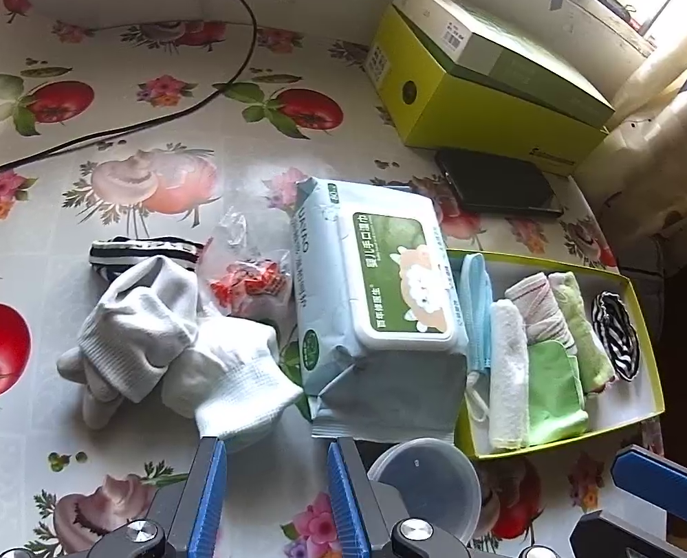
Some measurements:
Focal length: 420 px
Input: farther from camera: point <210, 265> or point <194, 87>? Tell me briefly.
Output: Point <194, 87>, I'd say.
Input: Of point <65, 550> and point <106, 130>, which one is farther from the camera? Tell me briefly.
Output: Point <106, 130>.
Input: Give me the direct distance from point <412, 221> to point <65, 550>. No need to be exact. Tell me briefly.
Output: Around 30 cm.
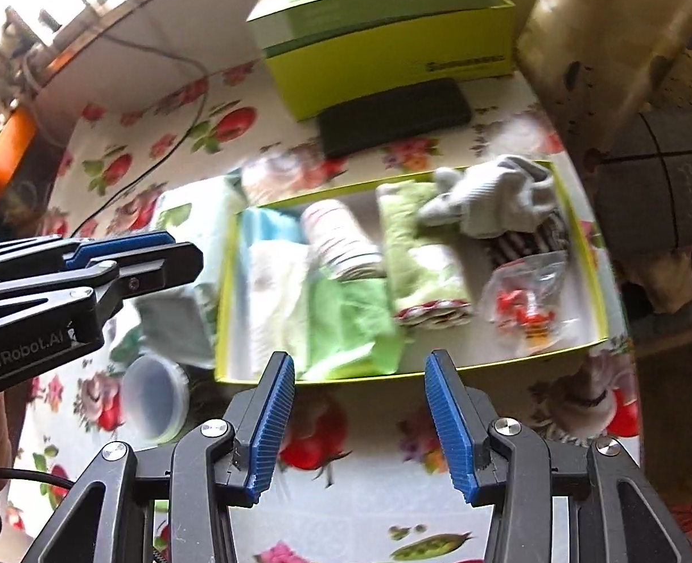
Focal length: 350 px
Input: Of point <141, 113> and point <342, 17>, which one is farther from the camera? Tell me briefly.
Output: Point <141, 113>.
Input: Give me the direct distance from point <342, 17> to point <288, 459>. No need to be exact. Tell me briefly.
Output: Around 39 cm.
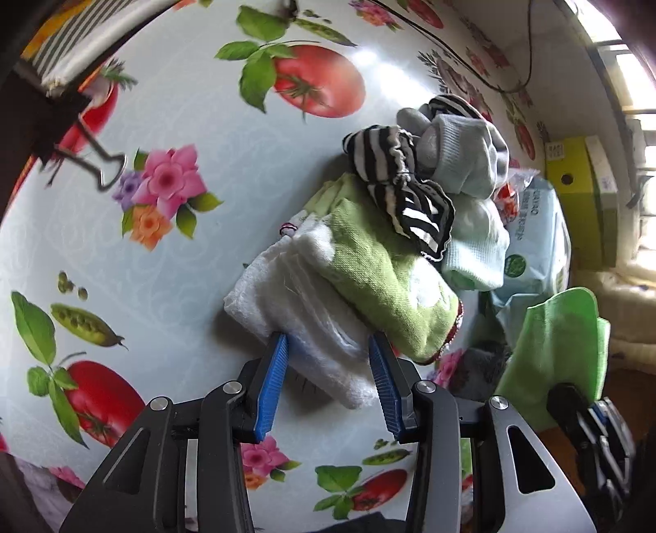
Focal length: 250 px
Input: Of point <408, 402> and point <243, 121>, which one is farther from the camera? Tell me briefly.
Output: Point <243, 121>.
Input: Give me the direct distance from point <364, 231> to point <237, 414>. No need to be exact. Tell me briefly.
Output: Around 9 cm.
